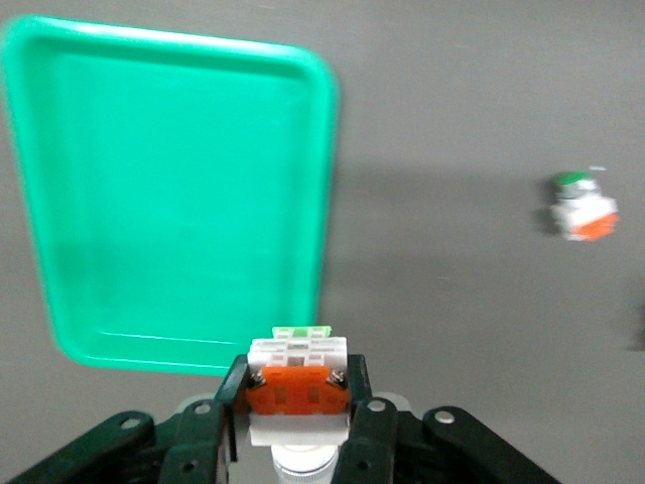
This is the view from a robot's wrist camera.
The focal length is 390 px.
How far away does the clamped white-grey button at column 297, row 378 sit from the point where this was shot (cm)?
13.3 cm
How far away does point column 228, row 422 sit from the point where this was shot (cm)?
12.3 cm
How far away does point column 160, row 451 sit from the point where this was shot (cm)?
10.5 cm
